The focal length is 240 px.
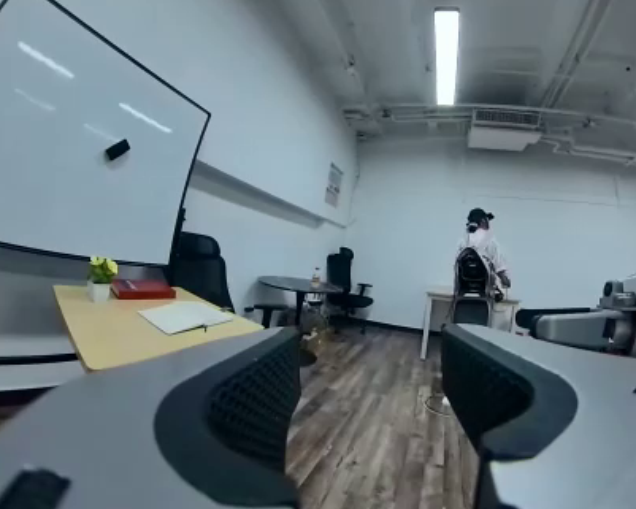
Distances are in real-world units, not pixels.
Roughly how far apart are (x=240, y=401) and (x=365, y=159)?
4093 millimetres

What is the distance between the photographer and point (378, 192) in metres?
3.627

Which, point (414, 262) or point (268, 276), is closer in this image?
point (268, 276)

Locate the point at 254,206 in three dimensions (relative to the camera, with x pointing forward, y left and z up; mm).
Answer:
(2215, 590, 422)

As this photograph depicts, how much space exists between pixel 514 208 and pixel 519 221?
0.676ft

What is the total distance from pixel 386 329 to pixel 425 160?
2.713m

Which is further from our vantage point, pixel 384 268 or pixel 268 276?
pixel 384 268

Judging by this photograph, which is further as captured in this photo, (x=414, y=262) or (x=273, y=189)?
(x=414, y=262)

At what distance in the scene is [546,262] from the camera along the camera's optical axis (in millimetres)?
2474

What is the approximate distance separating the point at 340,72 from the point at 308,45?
509 mm

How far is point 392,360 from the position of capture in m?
2.431

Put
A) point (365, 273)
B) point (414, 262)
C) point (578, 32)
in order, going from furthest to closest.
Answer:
1. point (365, 273)
2. point (414, 262)
3. point (578, 32)

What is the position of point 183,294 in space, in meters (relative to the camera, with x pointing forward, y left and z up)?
(1.180, 0.664, -0.206)

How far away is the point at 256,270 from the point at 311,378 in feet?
3.551

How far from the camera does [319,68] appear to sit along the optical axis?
2.245 m

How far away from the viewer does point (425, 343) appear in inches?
96.22

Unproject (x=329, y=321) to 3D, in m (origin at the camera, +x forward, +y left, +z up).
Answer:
(3.465, -0.139, -0.950)

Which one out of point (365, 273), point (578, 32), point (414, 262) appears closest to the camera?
point (578, 32)

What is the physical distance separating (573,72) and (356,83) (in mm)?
2619

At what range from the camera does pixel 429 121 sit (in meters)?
2.818

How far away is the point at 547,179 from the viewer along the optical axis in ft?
7.911

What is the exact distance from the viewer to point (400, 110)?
285.4cm

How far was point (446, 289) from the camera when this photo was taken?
9.085 feet
